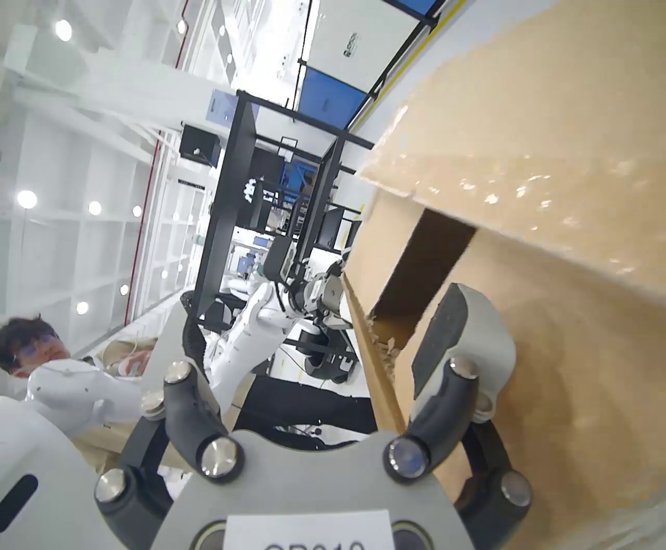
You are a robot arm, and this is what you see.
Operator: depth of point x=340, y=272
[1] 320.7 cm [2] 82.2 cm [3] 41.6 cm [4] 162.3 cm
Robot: [3] 41.6 cm
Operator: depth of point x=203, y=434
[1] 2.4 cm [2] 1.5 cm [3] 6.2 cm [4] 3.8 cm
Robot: [3] 6.2 cm
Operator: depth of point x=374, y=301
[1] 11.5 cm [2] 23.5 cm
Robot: [2] 23.5 cm
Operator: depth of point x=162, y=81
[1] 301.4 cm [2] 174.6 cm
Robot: [1] 301.4 cm
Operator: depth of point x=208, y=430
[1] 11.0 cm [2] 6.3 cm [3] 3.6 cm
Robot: [2] 6.3 cm
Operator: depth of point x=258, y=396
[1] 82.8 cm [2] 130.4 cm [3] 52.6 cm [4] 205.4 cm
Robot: [1] 82.8 cm
